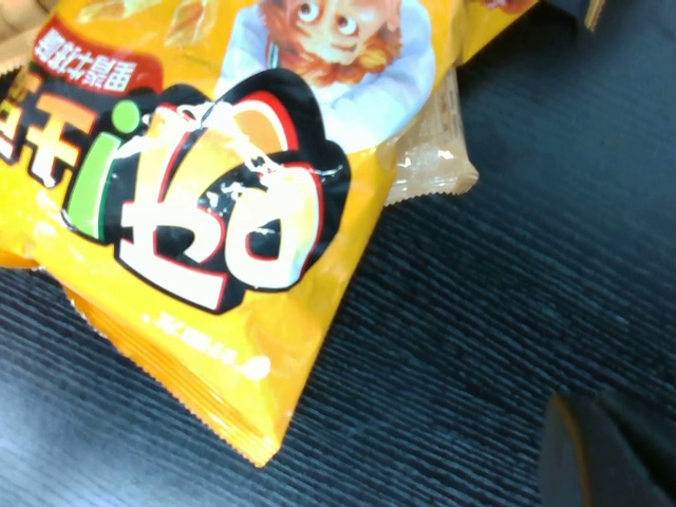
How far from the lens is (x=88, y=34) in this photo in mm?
204

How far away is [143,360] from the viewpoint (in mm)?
237

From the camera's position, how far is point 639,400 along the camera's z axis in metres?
0.27

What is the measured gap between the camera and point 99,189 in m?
0.20

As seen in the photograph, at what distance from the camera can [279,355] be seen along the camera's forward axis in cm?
22.5

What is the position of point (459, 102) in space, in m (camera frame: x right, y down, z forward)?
(0.053, -0.070, 0.274)

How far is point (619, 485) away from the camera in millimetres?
85

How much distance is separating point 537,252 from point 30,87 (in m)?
0.20

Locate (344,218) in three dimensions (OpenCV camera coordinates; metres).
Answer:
(0.003, -0.016, 0.205)

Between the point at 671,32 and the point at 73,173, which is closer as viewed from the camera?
the point at 73,173

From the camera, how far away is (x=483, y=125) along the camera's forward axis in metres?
0.27

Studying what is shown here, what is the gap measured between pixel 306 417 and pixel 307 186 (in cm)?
12.1

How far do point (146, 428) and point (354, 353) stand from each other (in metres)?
0.10

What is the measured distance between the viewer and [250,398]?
230mm

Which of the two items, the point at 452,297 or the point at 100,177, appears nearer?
the point at 100,177

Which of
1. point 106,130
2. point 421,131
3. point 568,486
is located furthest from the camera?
point 421,131

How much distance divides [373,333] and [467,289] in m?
0.04

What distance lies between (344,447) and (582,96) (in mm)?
179

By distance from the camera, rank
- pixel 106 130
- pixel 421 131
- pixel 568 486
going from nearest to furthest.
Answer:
pixel 568 486, pixel 106 130, pixel 421 131

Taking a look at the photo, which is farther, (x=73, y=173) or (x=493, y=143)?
(x=493, y=143)

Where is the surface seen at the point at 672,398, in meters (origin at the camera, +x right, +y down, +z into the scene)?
(0.141, 0.054, 0.270)

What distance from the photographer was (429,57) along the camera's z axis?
0.19 m

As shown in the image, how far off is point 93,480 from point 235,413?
3.35 inches
